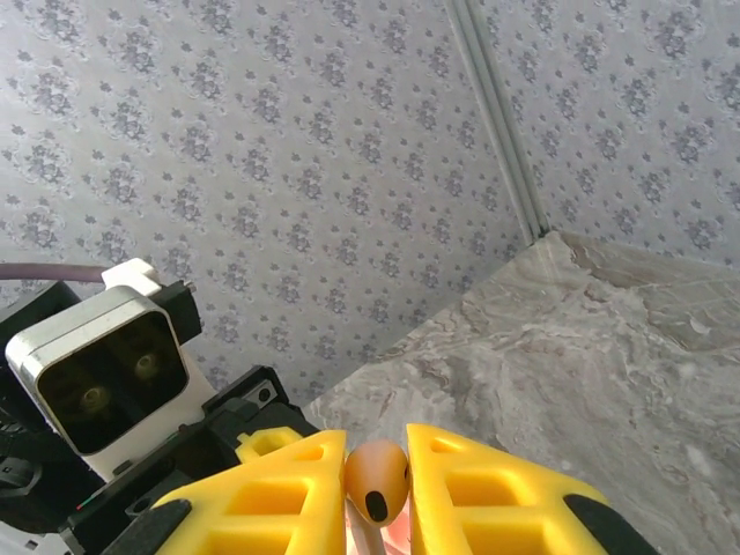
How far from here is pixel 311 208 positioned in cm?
72.5

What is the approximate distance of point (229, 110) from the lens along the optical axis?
64.1 cm

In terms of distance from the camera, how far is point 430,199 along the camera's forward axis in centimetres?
80.5

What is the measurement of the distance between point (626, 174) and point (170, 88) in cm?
65.3

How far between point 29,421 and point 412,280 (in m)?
0.675

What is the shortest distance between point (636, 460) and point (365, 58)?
638 mm

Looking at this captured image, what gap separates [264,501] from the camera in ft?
0.238

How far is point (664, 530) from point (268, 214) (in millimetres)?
605

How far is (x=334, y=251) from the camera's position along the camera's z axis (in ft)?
2.491

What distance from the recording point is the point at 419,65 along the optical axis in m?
0.732

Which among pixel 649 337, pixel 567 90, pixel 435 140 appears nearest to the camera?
pixel 649 337

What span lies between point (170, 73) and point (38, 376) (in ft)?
1.943

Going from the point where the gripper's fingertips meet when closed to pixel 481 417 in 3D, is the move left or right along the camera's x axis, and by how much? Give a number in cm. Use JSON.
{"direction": "right", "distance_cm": 13.5}

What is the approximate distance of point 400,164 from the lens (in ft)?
2.509

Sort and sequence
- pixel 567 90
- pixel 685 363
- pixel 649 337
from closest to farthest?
pixel 685 363, pixel 649 337, pixel 567 90

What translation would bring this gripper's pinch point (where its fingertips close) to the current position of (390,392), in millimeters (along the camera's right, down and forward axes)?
(27, 135, 579)

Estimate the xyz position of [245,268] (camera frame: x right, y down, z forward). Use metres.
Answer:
(-0.197, -0.014, 0.709)

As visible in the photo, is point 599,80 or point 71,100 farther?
point 599,80

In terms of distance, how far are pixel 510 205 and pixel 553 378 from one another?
0.418m

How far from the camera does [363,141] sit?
73.0 cm

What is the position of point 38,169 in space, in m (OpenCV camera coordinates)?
(-0.426, -0.139, 0.572)

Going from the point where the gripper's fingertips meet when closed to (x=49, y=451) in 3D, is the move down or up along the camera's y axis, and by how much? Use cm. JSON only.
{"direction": "down", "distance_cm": 5.0}

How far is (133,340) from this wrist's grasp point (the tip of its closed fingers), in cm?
9.5

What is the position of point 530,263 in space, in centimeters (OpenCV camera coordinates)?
(27.8, -2.6, 79.0)

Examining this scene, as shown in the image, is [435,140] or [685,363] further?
[435,140]

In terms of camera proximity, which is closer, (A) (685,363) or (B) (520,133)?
(A) (685,363)

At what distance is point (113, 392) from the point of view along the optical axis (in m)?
0.146
